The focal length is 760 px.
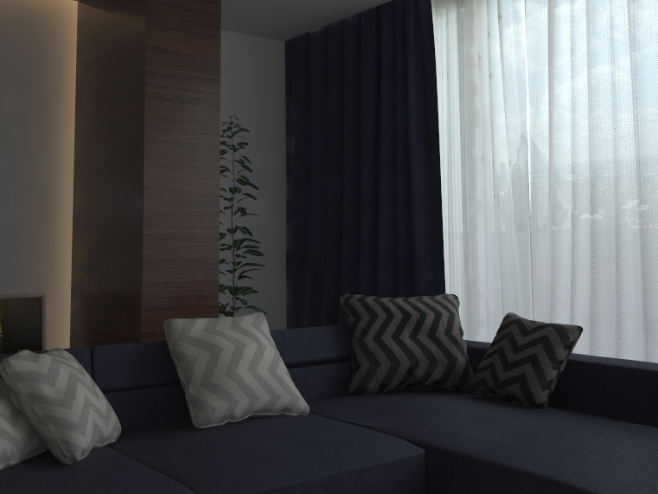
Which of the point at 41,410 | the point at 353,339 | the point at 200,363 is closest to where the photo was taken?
the point at 41,410

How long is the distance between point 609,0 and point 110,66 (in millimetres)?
2754

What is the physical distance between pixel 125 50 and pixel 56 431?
97.3 inches

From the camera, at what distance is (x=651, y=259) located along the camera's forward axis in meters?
3.56

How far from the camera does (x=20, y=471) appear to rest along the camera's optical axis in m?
2.29

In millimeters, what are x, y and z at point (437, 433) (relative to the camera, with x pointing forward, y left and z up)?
(2739, -380, -649)

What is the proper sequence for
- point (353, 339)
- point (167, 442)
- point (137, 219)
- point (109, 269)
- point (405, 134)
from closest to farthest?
point (167, 442), point (353, 339), point (137, 219), point (109, 269), point (405, 134)

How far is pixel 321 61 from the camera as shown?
5450 millimetres

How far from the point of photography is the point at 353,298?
12.0ft

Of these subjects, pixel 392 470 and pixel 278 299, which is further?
pixel 278 299

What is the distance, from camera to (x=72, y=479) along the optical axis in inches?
88.4

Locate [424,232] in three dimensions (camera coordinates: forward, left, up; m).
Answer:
(4.67, -0.58, 0.09)

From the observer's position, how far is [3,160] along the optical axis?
468cm

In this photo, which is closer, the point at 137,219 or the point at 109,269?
the point at 137,219

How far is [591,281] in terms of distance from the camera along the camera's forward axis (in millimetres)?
3791

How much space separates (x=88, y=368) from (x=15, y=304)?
84.5 inches

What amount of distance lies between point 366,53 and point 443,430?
3.00m

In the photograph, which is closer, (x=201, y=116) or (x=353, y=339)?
(x=353, y=339)

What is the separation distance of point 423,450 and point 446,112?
100.0 inches

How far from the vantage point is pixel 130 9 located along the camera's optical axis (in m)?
4.16

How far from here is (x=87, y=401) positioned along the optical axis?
2.52 metres

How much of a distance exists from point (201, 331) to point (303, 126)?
291 cm

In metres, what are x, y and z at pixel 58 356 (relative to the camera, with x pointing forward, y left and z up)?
(2.61, 0.90, -0.36)
